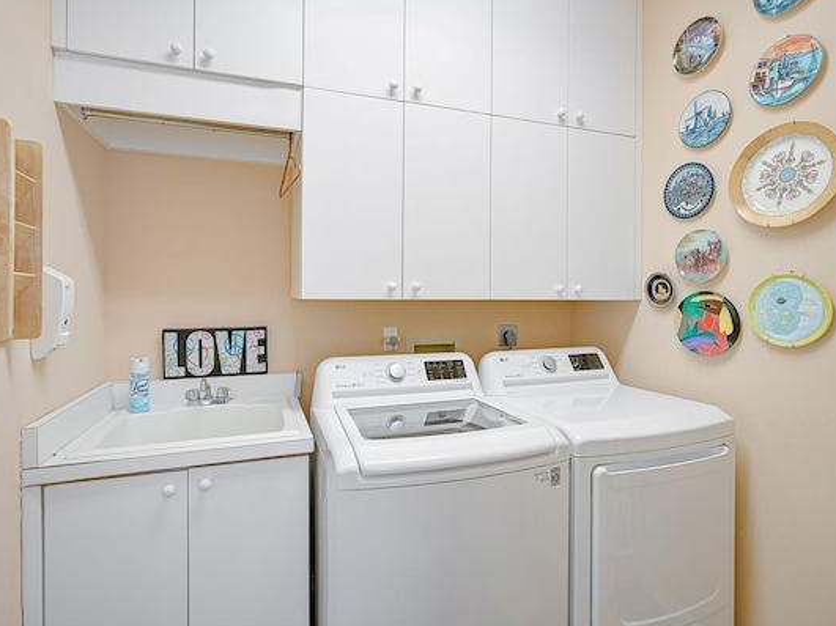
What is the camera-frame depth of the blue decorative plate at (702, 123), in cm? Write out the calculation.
Edge pixels: (705, 91), (705, 147)
True size across the view ≈ 21.8 cm
Apparent size = 147 − 91 = 56 px
Focal length ≈ 450 px
Depth = focal length × true size / apparent size = 450 × 21.8 / 56 = 175.2 cm
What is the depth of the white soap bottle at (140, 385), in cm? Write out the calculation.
Edge pixels: (139, 357), (139, 413)
True size across the view ≈ 20.5 cm
Apparent size = 413 − 357 = 56 px
Depth = focal length × true size / apparent size = 450 × 20.5 / 56 = 164.7 cm
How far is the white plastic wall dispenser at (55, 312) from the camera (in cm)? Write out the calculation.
Edge pixels: (57, 270), (42, 359)
True size across the view ≈ 24.0 cm
Apparent size = √((57 − 42)² + (359 − 270)²) = 90 px
Depth = focal length × true size / apparent size = 450 × 24.0 / 90 = 120.0 cm
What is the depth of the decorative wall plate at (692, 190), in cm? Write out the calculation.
Edge pixels: (689, 162), (689, 219)
True size across the view ≈ 22.8 cm
Apparent size = 219 − 162 = 57 px
Depth = focal length × true size / apparent size = 450 × 22.8 / 57 = 180.0 cm
